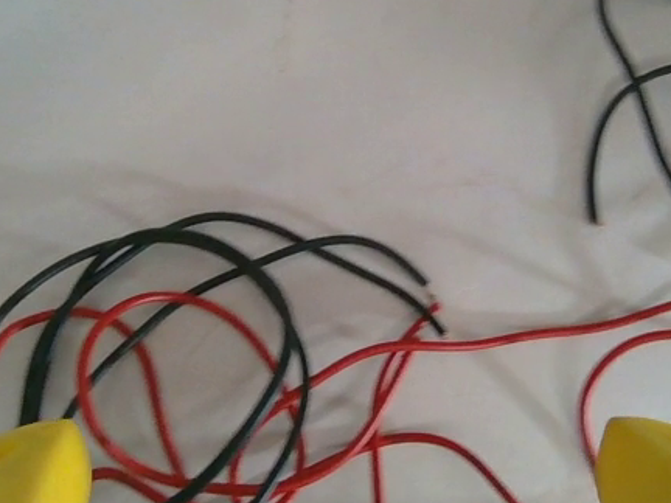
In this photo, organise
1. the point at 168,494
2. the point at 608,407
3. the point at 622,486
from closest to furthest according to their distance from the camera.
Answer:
the point at 622,486 → the point at 168,494 → the point at 608,407

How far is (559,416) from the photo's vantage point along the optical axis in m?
0.212

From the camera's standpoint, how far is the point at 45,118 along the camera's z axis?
8.25 inches

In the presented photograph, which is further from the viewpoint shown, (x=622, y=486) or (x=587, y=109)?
(x=587, y=109)

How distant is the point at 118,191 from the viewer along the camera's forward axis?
0.684 ft

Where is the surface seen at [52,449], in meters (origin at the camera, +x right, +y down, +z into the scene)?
(-0.039, 0.028, 0.085)

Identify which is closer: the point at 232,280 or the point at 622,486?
the point at 622,486

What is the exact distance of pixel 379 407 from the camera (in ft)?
0.666

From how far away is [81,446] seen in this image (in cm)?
9.5

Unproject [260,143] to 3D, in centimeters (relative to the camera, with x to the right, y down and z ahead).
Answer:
(-2.7, -3.8, 21.5)

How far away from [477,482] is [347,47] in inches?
6.27

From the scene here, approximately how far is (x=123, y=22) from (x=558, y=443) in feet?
0.699

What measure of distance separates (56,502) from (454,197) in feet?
0.541

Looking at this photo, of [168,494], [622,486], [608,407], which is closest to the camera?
[622,486]

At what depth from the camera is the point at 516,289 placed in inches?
8.54

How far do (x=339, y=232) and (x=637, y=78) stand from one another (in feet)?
0.428

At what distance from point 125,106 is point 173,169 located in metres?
0.029

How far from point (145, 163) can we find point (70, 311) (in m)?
0.055

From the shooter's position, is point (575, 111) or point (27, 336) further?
point (575, 111)

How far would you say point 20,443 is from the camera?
3.28 inches

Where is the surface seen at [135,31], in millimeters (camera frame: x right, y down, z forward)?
(-72, -80, 216)

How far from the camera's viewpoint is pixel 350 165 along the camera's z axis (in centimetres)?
21.7

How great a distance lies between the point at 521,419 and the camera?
211 millimetres
